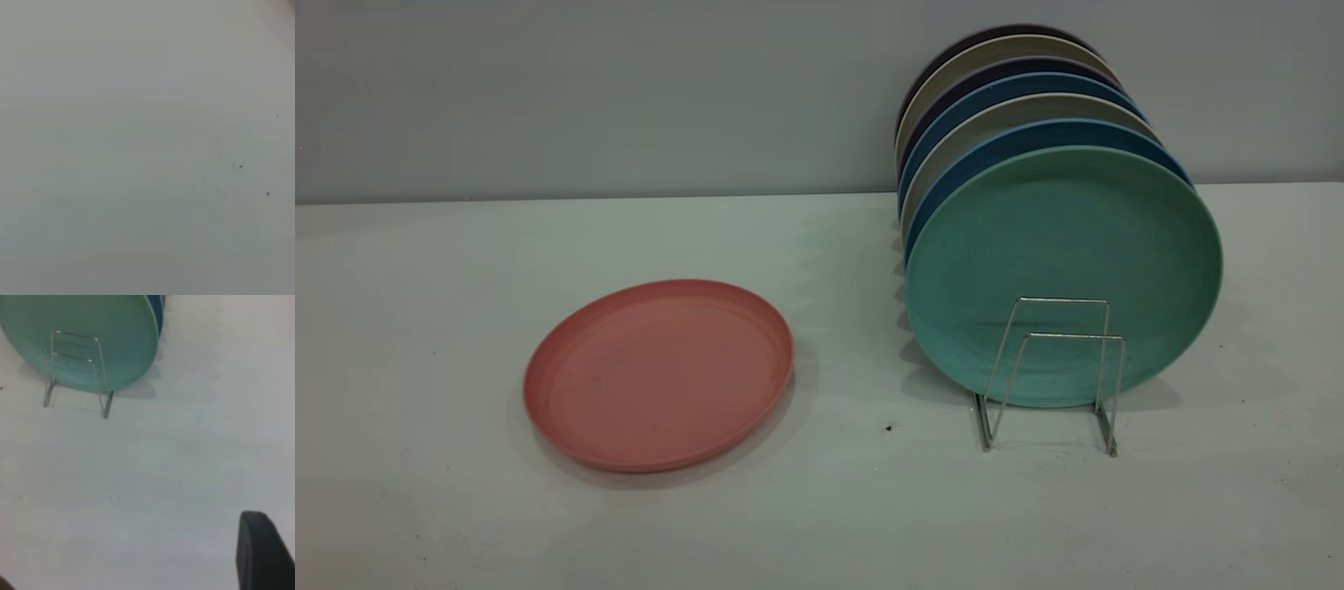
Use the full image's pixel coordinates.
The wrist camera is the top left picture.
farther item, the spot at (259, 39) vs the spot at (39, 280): The spot at (259, 39)
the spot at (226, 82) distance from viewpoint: 50.1 cm
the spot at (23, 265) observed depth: 44.6 cm
